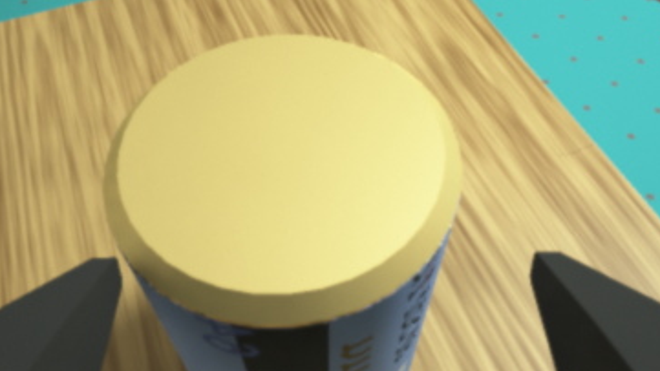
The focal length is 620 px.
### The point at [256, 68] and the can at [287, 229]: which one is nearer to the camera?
the can at [287, 229]

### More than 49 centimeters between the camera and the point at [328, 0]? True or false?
false

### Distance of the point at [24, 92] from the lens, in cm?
roughly 28.4 centimeters

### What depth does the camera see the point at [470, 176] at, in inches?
roughly 10.0 inches

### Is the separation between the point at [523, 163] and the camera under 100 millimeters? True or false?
false

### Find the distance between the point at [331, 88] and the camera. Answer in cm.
roughly 13.4 centimeters

